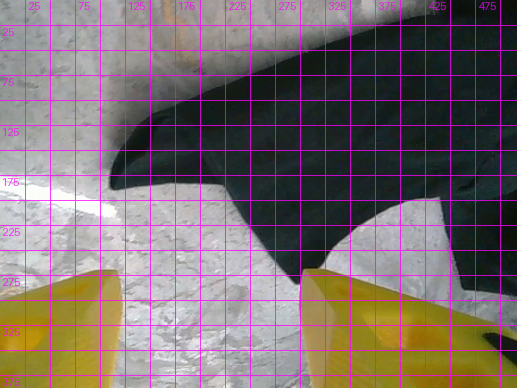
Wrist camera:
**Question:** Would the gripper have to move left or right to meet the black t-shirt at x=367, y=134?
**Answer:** right

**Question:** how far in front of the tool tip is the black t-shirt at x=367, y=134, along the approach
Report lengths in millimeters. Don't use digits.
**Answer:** one hundred six millimetres

